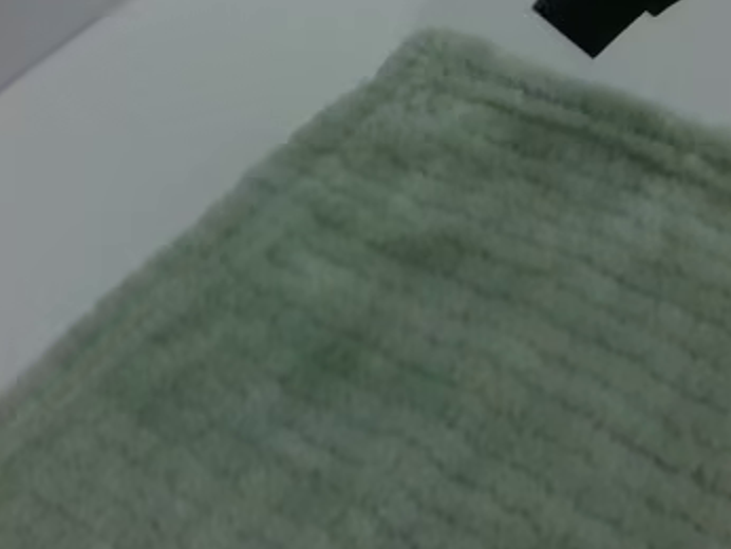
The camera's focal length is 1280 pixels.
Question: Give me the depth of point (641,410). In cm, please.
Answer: About 28.0 cm

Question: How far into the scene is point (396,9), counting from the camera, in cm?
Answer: About 39.2 cm

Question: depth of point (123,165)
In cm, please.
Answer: About 36.3 cm

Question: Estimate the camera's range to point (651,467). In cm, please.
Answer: About 27.0 cm

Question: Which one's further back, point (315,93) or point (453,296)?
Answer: Point (315,93)

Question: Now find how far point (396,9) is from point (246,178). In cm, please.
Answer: About 8.3 cm

